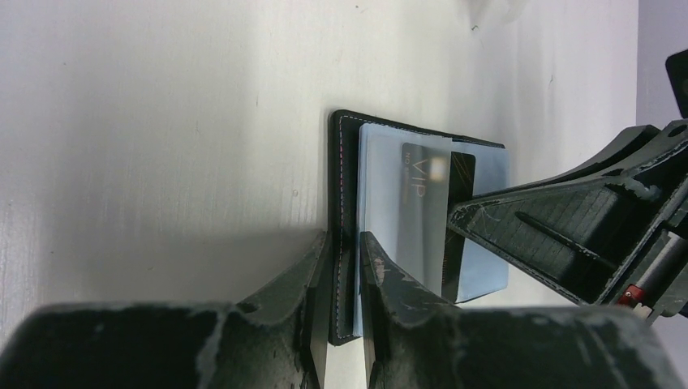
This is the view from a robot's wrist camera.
Operator: Compared with the spot at pixel x=486, y=227, is the spot at pixel x=402, y=279 farther from the camera? True or false?
Robot: False
Operator: What is the distance between the spot at pixel x=76, y=212 and the spot at pixel x=178, y=95, measured point to point?
Robot: Close to 1.8 inches.
Operator: Distance of the spot at pixel x=76, y=212 from the lens?
Robot: Roughly 3.8 inches from the viewpoint.
Operator: The spot at pixel x=322, y=148 vs the spot at pixel x=178, y=95: is the first one nearer the camera? True or false?
Robot: False
Operator: How far does the camera sit from the spot at pixel x=277, y=198?
Robot: Its depth is about 5.4 inches.
Operator: what is distance of the spot at pixel x=528, y=190 to the camera
Robot: 7.0 inches from the camera.
